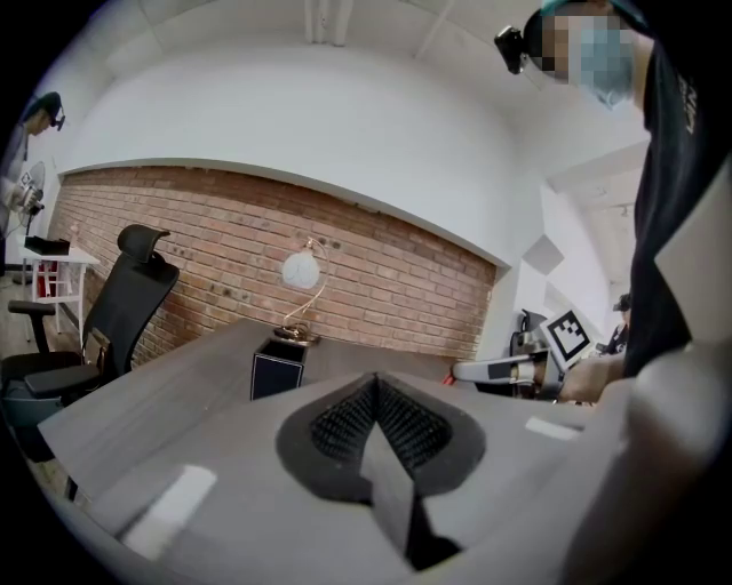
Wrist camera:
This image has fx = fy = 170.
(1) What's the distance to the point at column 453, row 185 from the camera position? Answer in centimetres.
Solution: About 78.1 cm
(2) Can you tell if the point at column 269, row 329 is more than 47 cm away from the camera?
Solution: Yes
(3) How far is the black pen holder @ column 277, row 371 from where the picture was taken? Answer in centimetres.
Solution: About 25.6 cm
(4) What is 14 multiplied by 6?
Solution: 14 multiplied by 6 is 84.
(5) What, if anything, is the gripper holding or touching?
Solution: The gripper isn't holding any object; its two black textured fingers just meet at the tips.
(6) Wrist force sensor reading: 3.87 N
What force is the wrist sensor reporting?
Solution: It reports 3.87 N.
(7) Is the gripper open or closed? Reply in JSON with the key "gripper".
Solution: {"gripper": "closed"}
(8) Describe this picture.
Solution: A fisheye view over a grey desk shows black gripper fingers in front of a black open-topped box and a lamp, with an office chair to the left, a brick wall behind, and a masked person standing on the right.
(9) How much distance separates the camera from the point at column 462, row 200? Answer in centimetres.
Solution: About 79.6 cm
